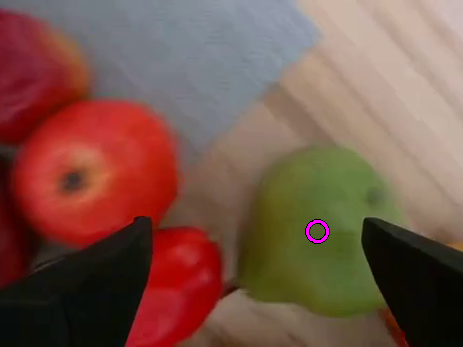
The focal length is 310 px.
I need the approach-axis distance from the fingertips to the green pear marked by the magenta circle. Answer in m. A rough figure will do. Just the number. 0.02
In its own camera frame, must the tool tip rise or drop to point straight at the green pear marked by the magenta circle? down
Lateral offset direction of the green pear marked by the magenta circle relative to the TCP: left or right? right
